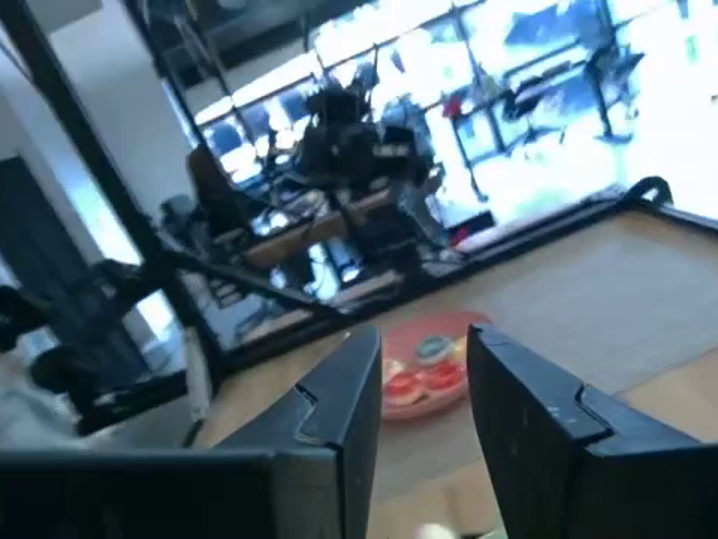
The spot at pixel x=506, y=27 is at a depth of 3.9 meters.
In this image, the depth of the spot at pixel x=439, y=38 is roughly 4.0 meters.
Relative to the camera, the spot at pixel x=498, y=165 sits at a depth of 4.1 meters.
Looking through the camera, the spot at pixel x=461, y=117 is about 4.1 meters away.
In the comparison between the spot at pixel x=86, y=372 and the spot at pixel x=596, y=42, the closer to the camera is the spot at pixel x=86, y=372.
The spot at pixel x=159, y=104 appears at a camera distance of 3.7 meters.
